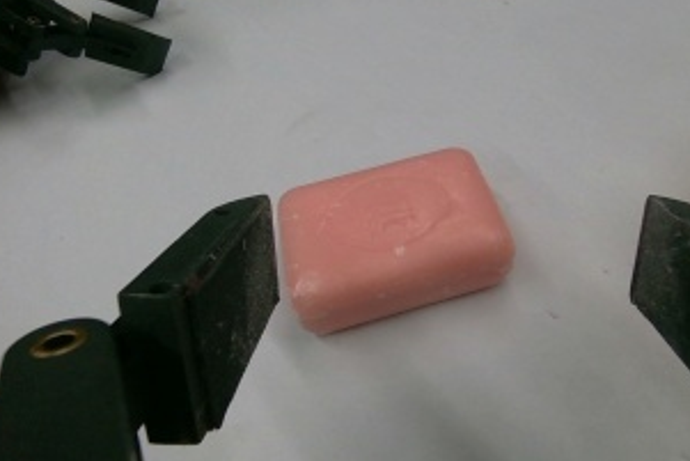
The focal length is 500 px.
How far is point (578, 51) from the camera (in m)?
0.270
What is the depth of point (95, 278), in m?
0.202
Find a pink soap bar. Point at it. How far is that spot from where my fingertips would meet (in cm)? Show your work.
Where the fingertips would meet: at (453, 237), depth ≈ 11.2 cm
Pink soap bar: at (393, 237), depth ≈ 16.6 cm
Forward = object depth − fingertip depth = 16.6 − 11.2 = 5.4 cm
Right of the fingertips ≈ -1.6 cm
Down from the fingertips ≈ 0.3 cm
Straight-line distance = √(forward² + right² + down²) = √(5.4² + (-1.6)² + 0.3²) = 5.6 cm
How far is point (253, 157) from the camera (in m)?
0.240
